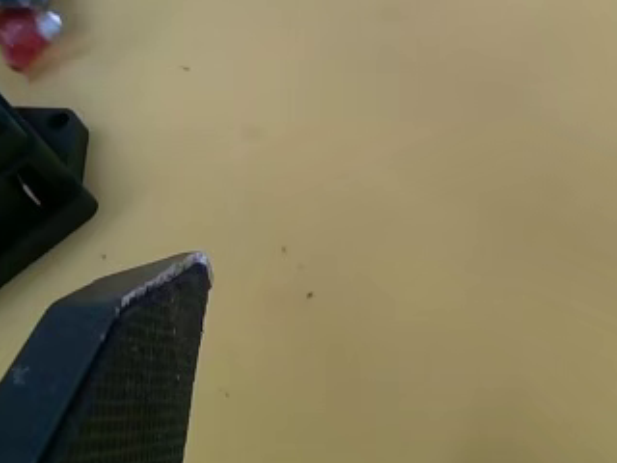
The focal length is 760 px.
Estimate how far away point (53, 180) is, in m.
0.173
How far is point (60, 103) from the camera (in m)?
0.208
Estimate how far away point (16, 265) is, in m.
0.176
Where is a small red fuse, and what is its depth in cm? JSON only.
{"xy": [22, 37], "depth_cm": 21.1}
